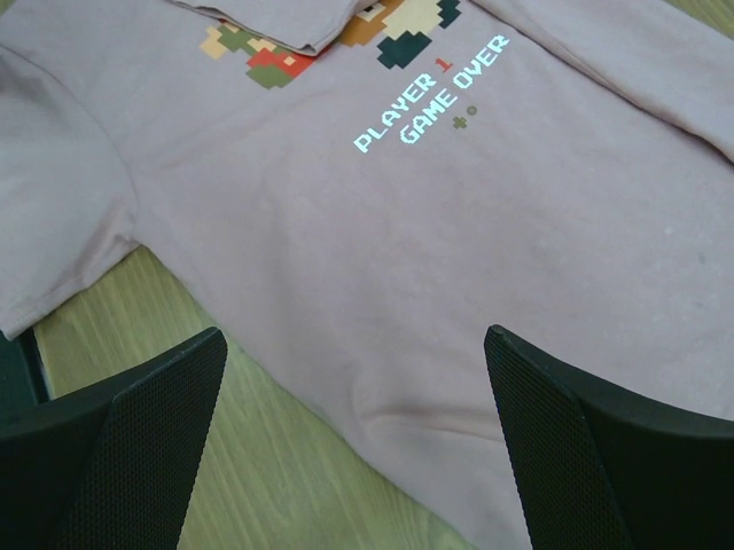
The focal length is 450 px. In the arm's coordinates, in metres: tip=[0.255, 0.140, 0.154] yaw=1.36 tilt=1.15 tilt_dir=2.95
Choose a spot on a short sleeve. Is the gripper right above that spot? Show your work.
Short sleeve: at (67, 195)
Spot straight below the gripper: (370, 368)
Error right in the picture ≈ -0.217 m
Error up in the picture ≈ 0.126 m
Picture right, in the arm's axes = (cos(yaw), sin(yaw)) = (cos(1.36), sin(1.36)) = (0.209, 0.978)
Picture up, in the arm's axes = (-sin(yaw), cos(yaw)) = (-0.978, 0.209)
Move = error right · picture right + error up · picture up = -0.217 · (0.209, 0.978) + 0.126 · (-0.978, 0.209) = (-0.169, -0.186) m
New position = tip + move = (0.255, 0.140) + (-0.169, -0.186) = (0.086, -0.046) m
Distance to move = √((-0.169)² + (-0.186)²) = 0.251 m
Lined up (within 0.02 m)? 0.251 ≥ 0.02, so no
